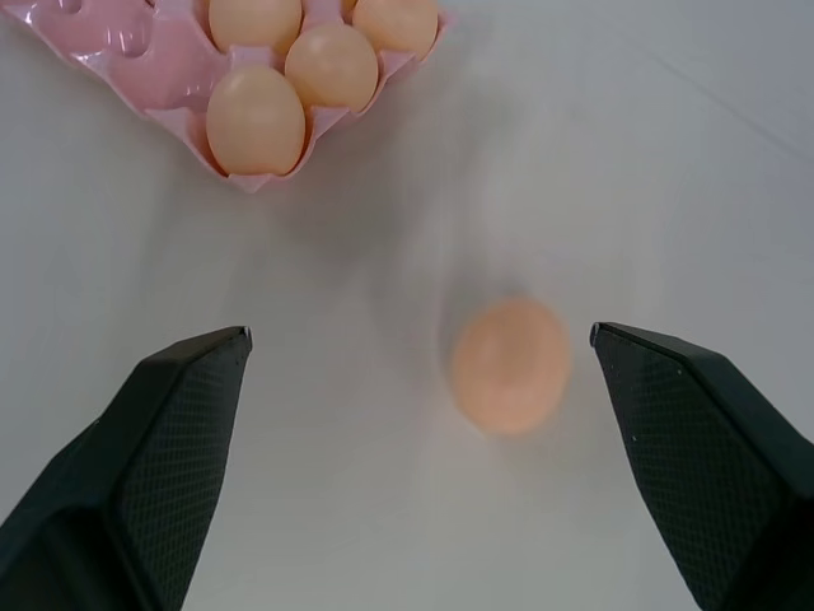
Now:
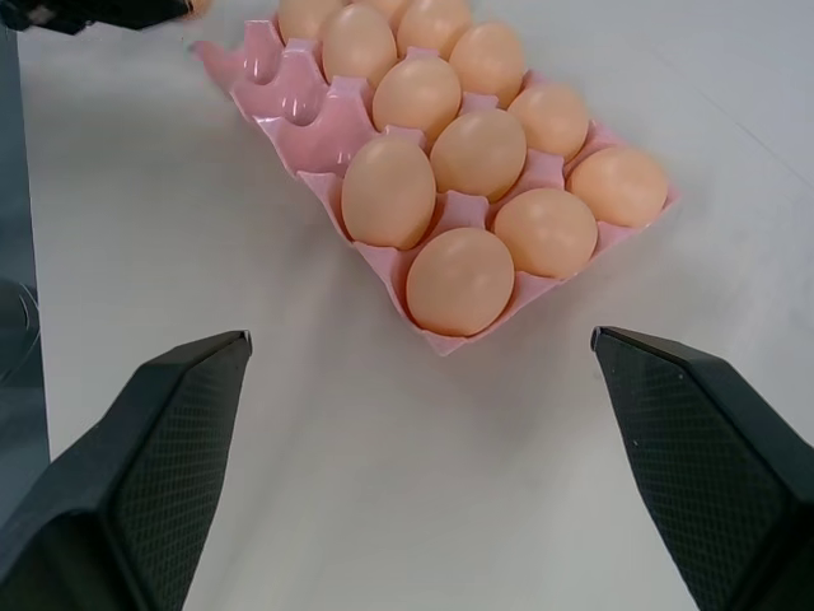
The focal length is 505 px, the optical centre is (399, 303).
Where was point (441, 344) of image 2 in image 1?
[249, 182]
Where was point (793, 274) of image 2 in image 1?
[565, 76]
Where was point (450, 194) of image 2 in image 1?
[233, 49]
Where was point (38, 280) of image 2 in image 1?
out of view
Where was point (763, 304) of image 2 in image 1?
[543, 105]
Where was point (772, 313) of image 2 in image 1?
[551, 110]
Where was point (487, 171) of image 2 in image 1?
[264, 20]
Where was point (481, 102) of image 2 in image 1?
out of view
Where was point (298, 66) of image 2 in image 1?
out of view
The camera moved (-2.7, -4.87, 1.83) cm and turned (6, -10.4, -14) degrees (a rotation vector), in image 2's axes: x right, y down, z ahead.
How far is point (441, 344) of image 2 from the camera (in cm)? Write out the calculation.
In image 1: (249, 182)
Lens distortion: small
Corrected for the turn = (249, 182) rotated by (-6, 10.4, 14) degrees = (371, 219)
Shift in y = 219 - 344 = -125 px
Pixels from centre = 219 - 303 = -84 px
Depth = (focal length * move down - pixels from centre * move ahead) / shift = (505 * (-4.87) - (-84) * 1.83) / (-125) = (-2459.35 - (-153.72)) / (-125) = -2305.63 / (-125) = 18.4 cm
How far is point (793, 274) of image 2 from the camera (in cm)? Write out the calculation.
In image 1: (565, 76)
Lens distortion: small
Corrected for the turn = (565, 76) rotated by (-6, 10.4, 14) degrees = (713, 179)
Shift in y = 179 - 274 = -95 px
Pixels from centre = 179 - 303 = -124 px
Depth = (focal length * move down - pixels from centre * move ahead) / shift = (505 * (-4.87) - (-124) * 1.83) / (-95) = (-2459.35 - (-226.92)) / (-95) = -2232.43 / (-95) = 23.5 cm
